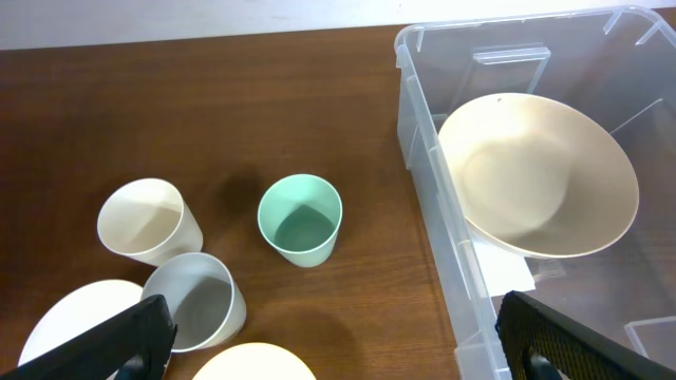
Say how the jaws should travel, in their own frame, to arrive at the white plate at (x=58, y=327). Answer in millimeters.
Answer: 258 mm to the left / 179 mm down / 154 mm forward
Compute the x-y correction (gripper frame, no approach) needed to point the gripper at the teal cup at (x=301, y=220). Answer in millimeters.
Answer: 41 mm to the left / 126 mm down
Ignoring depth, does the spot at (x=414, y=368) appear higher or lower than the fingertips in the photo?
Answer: lower
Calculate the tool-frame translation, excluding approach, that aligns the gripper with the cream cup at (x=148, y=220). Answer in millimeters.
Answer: 202 mm to the left / 115 mm down
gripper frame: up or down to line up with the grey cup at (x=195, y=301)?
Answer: down
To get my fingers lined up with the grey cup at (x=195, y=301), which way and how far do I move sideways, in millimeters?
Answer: 143 mm to the left
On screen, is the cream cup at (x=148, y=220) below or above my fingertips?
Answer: above
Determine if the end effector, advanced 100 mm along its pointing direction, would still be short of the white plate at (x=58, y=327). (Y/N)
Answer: Y
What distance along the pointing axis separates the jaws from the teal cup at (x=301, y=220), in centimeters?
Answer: 26.0 cm
